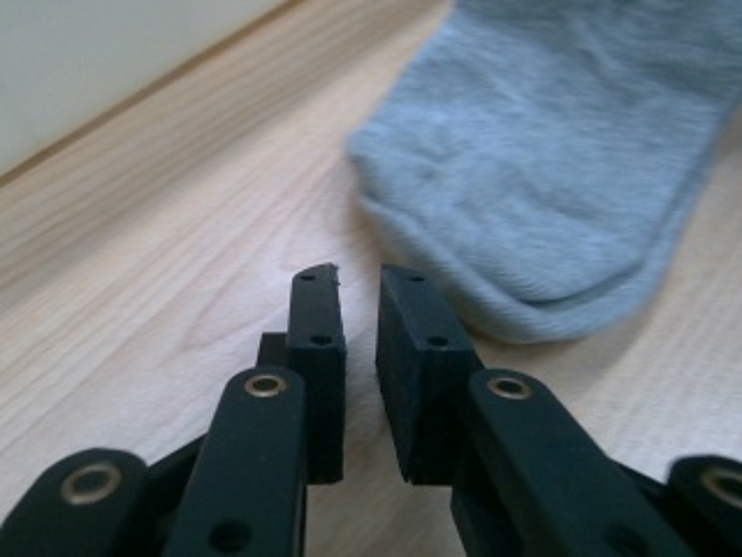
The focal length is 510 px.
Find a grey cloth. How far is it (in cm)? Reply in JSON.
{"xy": [532, 145], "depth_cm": 11.9}
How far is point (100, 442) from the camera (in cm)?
10.7
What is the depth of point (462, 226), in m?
0.100
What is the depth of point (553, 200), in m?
0.106
